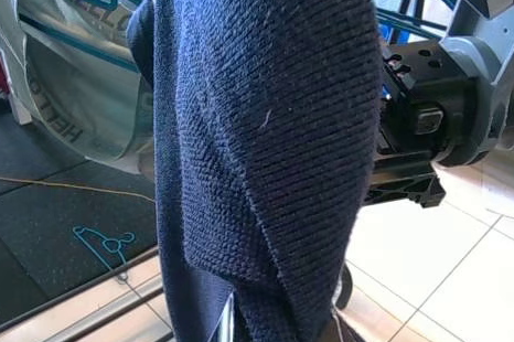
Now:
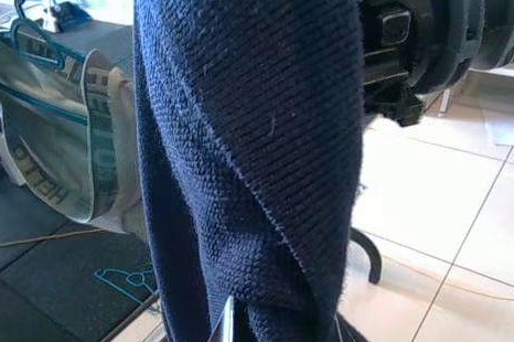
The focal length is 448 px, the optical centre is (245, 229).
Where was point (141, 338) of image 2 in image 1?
[102, 302]
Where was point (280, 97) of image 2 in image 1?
moved
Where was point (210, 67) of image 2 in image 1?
moved
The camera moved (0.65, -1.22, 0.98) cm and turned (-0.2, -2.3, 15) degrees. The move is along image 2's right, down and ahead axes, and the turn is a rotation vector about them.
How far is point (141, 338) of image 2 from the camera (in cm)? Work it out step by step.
Match in image 1: (102, 302)
Lens distortion: small
With the camera's turn undone = (102, 302) rotated by (0.2, 2.3, -15) degrees = (145, 331)
Shift in y = 331 - 338 = -7 px, too small to triangulate
Depth by eye ≈ 115.5 cm
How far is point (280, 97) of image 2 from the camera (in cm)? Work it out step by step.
Match in image 1: it moved, so can't triangulate
Depth by eye ≈ 6.5 cm
